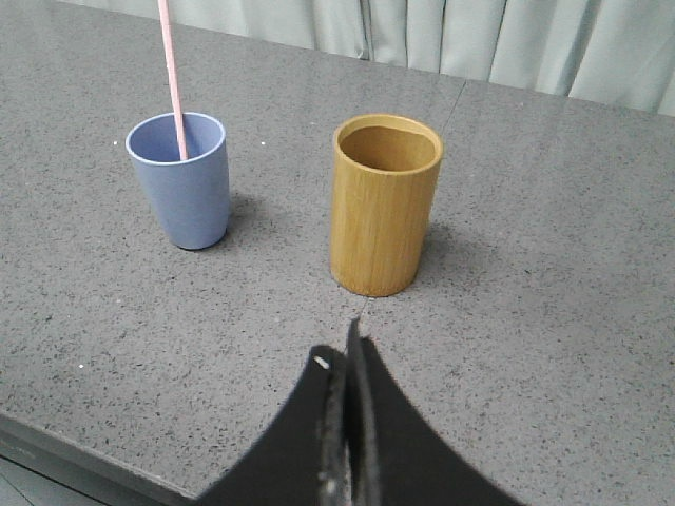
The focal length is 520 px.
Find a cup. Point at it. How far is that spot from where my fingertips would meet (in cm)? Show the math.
Where the fingertips would meet: pixel (347, 383), depth ≈ 11.7 cm
Cup: pixel (186, 192), depth ≈ 42.1 cm
Ahead = object depth - fingertip depth = 42.1 - 11.7 = 30.4 cm
Right of the fingertips ≈ -12.3 cm
Down from the fingertips ≈ -7.1 cm
Straight-line distance = √(ahead² + right² + down²) = √(30.4² + (-12.3)² + (-7.1)²) = 33.6 cm
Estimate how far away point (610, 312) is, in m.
0.44
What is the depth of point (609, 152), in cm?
61.9
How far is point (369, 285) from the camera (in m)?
0.43
